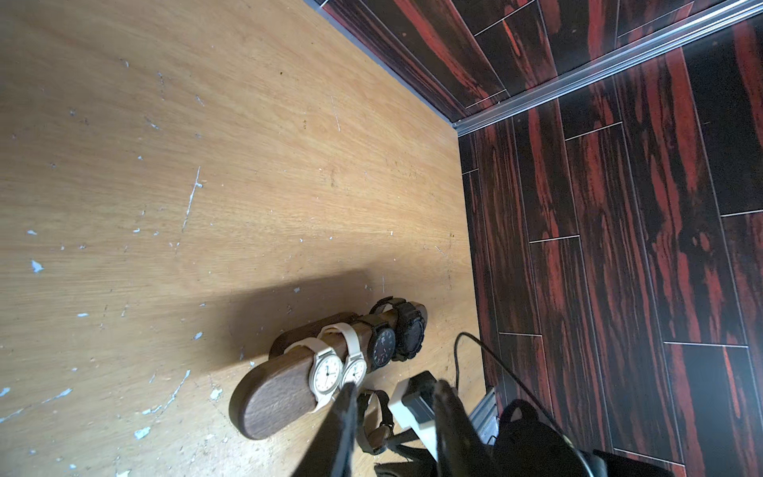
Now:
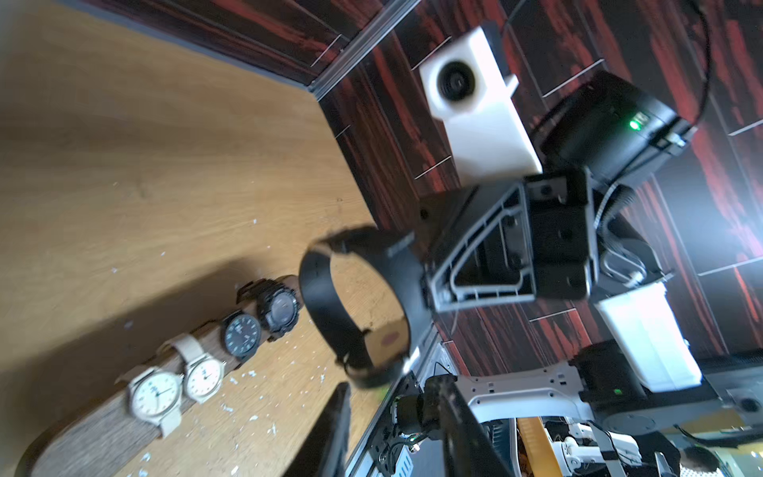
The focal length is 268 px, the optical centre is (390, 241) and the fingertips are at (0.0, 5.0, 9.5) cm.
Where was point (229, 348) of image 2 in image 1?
[373, 354]
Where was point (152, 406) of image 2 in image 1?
[321, 383]
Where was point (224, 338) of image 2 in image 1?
[373, 344]
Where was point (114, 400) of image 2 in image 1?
[303, 364]
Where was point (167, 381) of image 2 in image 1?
[335, 365]
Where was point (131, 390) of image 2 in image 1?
[316, 362]
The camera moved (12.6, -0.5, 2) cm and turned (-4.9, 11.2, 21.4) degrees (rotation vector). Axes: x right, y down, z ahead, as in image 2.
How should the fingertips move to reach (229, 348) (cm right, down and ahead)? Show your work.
In image 1: (373, 354)
Lens distortion: small
With the camera's turn undone = (373, 354) rotated by (4.9, -11.2, -21.4) degrees = (360, 338)
Parallax in x = 360 − 229 = 131 px
Pixels from centre = 360 − 390 = -30 px
Depth = (focal length × move right − pixels from centre × move ahead) / parallax = (268 × 12.6 − (-30) × 2) / 131 = (3376.8 − (-60)) / 131 = 3436.8 / 131 = 26.2 cm
Right of the camera ≈ -15.8 cm
Down from the camera ≈ 9.8 cm
From the fingertips = (right, down, depth) − fingertips = (-15.8, 9.8, 26.2) − (0.0, 5.0, 9.5) = (-15.8, 4.8, 16.7) cm
Between the fingers? no
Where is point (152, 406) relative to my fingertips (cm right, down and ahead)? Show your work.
In image 1: (321, 383)
Lens distortion: small
With the camera's turn undone = (321, 383) rotated by (4.9, -11.2, -21.4) degrees = (322, 386)
Parallax in x = 322 − 152 = 170 px
Pixels from centre = 322 − 390 = -68 px
Depth = (focal length × move right − pixels from centre × move ahead) / parallax = (268 × 12.6 − (-68) × 2) / 170 = (3376.8 − (-136)) / 170 = 3512.8 / 170 = 20.7 cm
Right of the camera ≈ -18.6 cm
Down from the camera ≈ 12.0 cm
From the fingertips = (right, down, depth) − fingertips = (-18.6, 12.0, 20.7) − (0.0, 5.0, 9.5) = (-18.6, 7.0, 11.2) cm
Between the fingers? no
